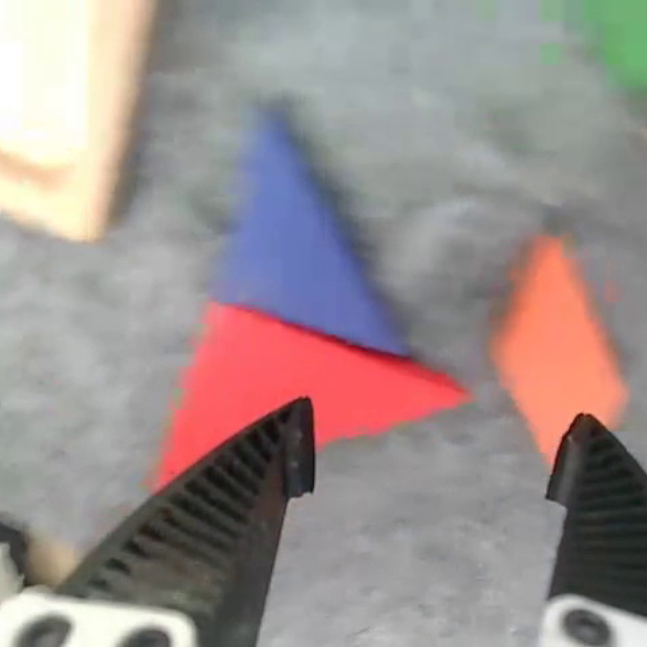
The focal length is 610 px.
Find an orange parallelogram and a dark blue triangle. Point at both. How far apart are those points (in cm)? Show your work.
Orange parallelogram: at (558, 344), depth ≈ 16.7 cm
Dark blue triangle: at (286, 229), depth ≈ 15.1 cm
Gap in the image plane ≈ 7.9 cm
Depth gap = 16.7 - 15.1 = 1.6 cm
Distance = √(gap in the image plane² + depth gap²) = √(7.9² + 1.6²) = 8.1 cm
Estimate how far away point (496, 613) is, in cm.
21.7
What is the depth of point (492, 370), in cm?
17.2
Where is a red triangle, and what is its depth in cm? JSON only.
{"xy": [307, 384], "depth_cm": 16.9}
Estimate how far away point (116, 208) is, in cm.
15.6
